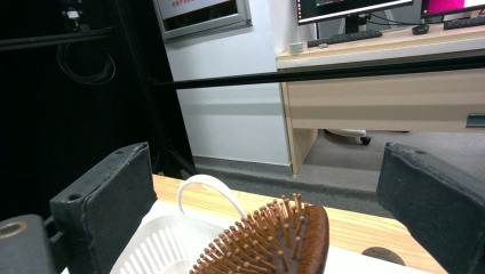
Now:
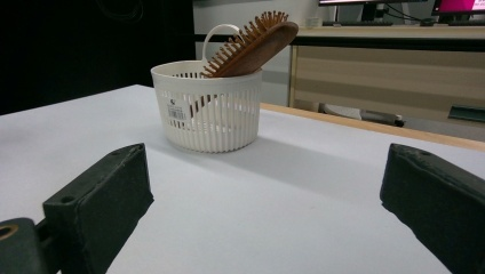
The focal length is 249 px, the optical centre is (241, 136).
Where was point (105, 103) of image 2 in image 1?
hidden
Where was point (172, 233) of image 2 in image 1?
out of view
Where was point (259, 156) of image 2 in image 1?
out of view
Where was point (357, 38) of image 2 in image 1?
[353, 66]
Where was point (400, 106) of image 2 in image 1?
[410, 122]
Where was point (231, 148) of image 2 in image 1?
out of view
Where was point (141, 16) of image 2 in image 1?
[114, 72]
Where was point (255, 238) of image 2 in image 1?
out of view
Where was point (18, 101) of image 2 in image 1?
out of view
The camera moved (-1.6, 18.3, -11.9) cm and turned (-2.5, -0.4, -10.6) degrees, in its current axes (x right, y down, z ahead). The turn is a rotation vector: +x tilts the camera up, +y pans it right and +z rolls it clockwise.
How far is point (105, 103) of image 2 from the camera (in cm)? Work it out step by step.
Match in image 1: hidden, so can't triangulate
Depth ≈ 54.8 cm
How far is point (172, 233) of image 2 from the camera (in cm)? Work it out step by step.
Match in image 1: out of view, so can't triangulate
Depth ≈ 20.7 cm
